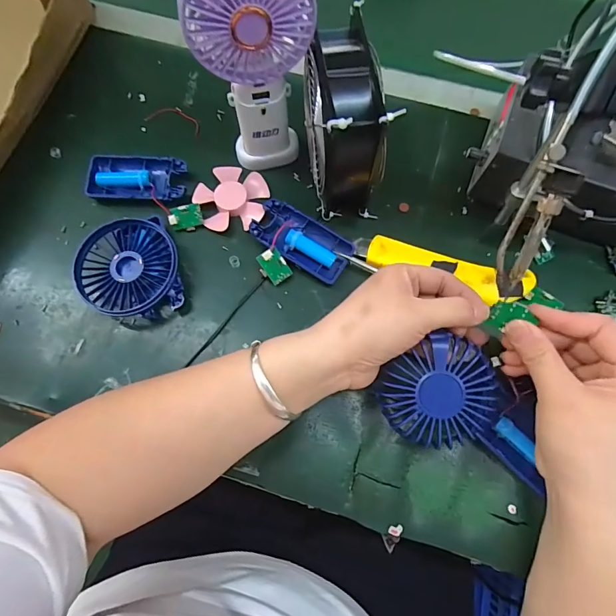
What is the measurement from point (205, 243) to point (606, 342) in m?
0.322

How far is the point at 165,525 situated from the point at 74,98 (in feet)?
1.566

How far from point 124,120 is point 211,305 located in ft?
0.751

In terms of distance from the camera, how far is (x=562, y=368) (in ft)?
0.800

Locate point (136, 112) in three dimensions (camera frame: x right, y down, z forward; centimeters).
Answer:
(-18.3, -20.9, 40.8)

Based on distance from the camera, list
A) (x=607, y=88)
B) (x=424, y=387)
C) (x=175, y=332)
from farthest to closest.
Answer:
(x=175, y=332) > (x=424, y=387) > (x=607, y=88)

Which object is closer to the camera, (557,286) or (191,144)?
(557,286)

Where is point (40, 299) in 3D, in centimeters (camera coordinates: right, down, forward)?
(-24.1, -0.8, 34.3)

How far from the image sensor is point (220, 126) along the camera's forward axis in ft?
1.309

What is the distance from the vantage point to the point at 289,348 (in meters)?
0.259

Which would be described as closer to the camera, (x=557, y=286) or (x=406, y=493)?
(x=406, y=493)

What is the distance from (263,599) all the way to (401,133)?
0.461 meters

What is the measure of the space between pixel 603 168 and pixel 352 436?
29.3 centimetres

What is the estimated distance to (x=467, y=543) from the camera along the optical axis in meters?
0.291

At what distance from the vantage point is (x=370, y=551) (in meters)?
0.464

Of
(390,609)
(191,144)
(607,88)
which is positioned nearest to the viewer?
(607,88)

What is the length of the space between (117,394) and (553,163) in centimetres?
31.1

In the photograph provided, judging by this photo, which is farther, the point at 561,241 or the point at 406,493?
the point at 561,241

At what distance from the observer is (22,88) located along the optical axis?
0.360 metres

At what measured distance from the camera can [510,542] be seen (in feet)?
0.938

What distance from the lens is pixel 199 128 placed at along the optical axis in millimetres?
401

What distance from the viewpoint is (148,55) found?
42.5 cm

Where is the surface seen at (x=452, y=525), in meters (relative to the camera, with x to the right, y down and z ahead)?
(0.111, 0.167, 0.294)
